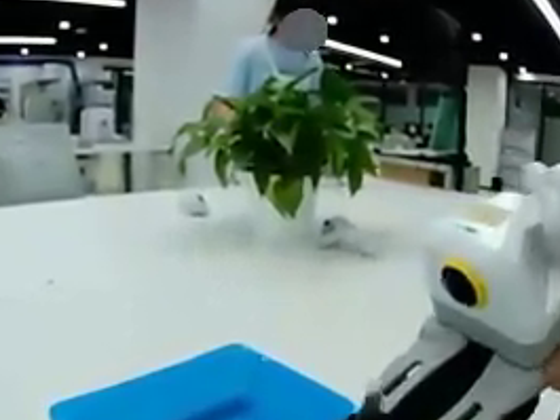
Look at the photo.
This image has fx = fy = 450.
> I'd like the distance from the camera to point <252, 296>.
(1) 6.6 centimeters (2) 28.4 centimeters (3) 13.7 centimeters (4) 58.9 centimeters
(4)
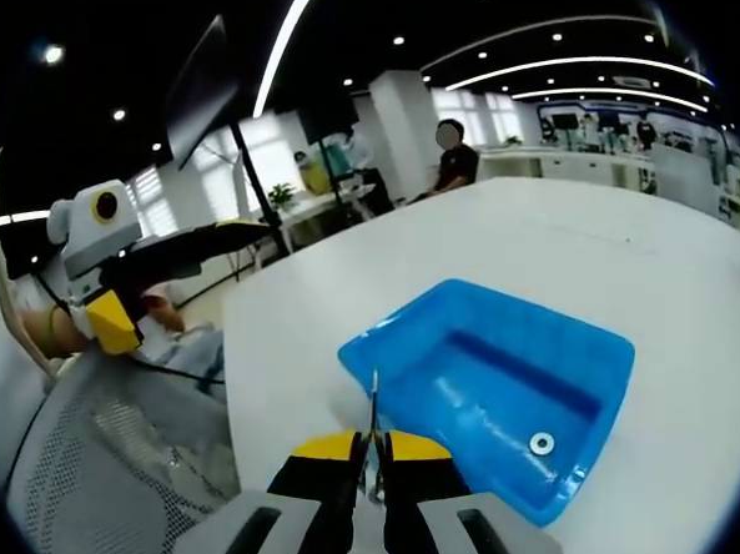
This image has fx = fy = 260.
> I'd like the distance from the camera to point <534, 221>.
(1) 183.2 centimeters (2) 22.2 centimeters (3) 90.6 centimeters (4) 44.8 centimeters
(4)
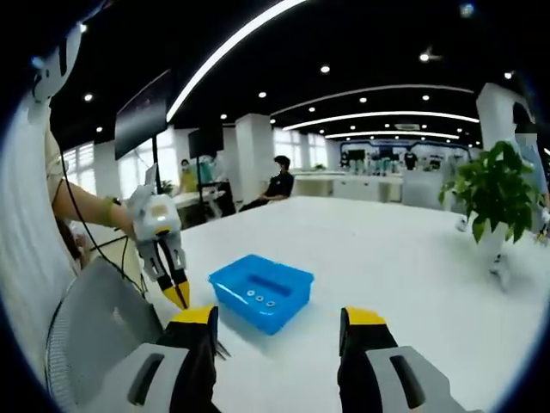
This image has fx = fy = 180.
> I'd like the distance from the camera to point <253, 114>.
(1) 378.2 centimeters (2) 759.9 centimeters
(1)
